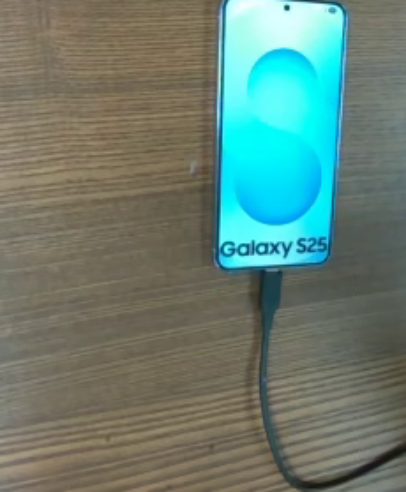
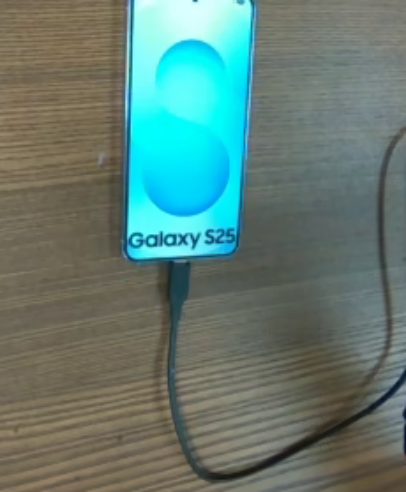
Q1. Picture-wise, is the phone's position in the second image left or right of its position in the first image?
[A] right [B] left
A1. B

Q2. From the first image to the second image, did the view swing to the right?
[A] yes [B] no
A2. A

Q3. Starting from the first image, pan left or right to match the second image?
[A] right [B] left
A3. A

